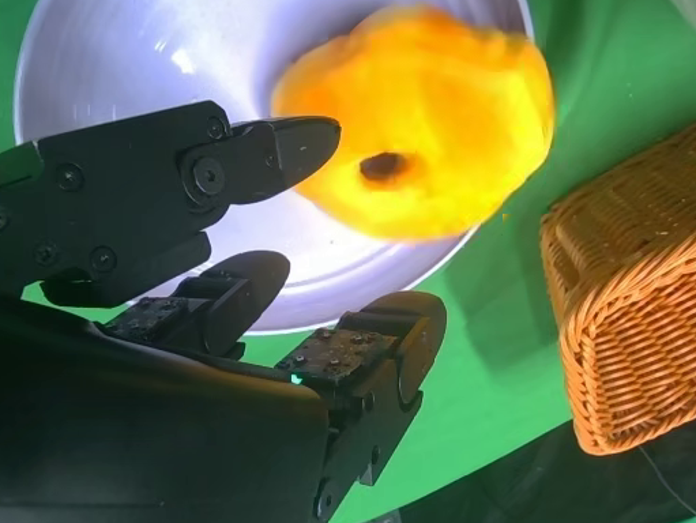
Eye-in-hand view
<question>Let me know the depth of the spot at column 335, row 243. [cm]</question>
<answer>The spot at column 335, row 243 sits about 26.4 centimetres away.</answer>
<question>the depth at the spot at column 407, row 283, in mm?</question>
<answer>Roughly 271 millimetres.</answer>
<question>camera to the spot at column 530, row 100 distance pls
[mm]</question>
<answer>I'd estimate 184 millimetres.</answer>
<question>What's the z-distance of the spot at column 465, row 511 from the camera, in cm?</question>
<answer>It's about 76.1 centimetres away.</answer>
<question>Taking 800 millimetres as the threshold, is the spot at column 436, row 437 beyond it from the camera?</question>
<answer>No</answer>
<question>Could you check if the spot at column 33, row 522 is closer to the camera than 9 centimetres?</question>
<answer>Yes</answer>
